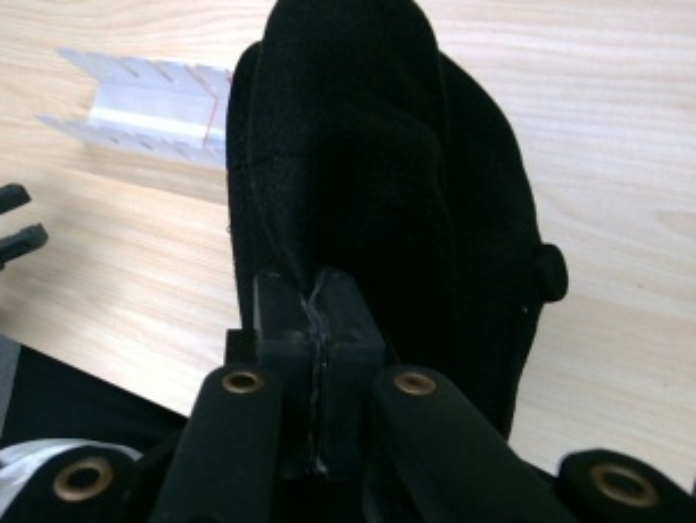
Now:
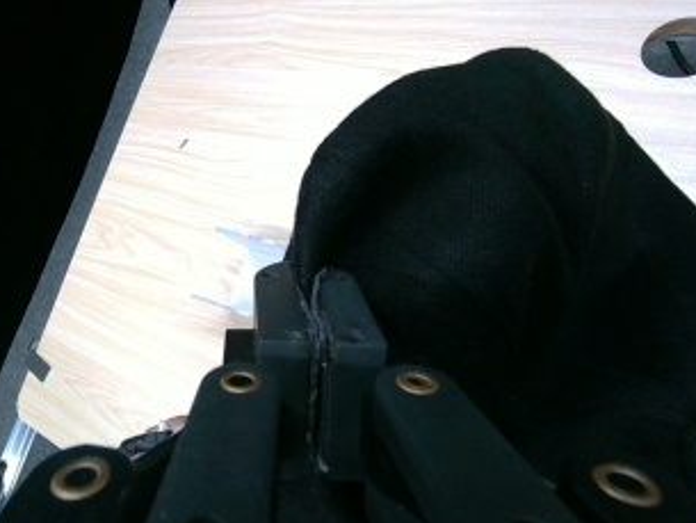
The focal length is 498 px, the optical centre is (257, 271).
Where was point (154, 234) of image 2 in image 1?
[7, 83]
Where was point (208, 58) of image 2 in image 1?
out of view
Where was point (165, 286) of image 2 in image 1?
[21, 132]
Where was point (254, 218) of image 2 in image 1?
[104, 53]
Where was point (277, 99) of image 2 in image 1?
out of view
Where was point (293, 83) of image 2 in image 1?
out of view
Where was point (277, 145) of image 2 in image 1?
out of view
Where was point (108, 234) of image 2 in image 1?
out of view
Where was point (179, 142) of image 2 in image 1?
out of view
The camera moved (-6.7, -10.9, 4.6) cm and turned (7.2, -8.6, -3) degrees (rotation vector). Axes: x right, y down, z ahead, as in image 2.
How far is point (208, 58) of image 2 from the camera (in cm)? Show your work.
Match in image 1: out of view, so can't triangulate
Estimated depth ≈ 59.5 cm
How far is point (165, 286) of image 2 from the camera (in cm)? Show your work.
Match in image 1: (21, 132)
Lens distortion: small
With the camera's turn undone = (21, 132) rotated by (-7.2, 8.6, 3) degrees = (117, 194)
Disparity in y = 194 - 286 = -92 px
Pixels from centre = 194 - 271 = -77 px
Depth = (focal length × move down - pixels from centre × move ahead) / disparity = (498 × (-10.9) - (-77) × 4.6) / (-92) = (-5428.2 - (-354.2)) / (-92) = -5074 / (-92) = 55.2 cm
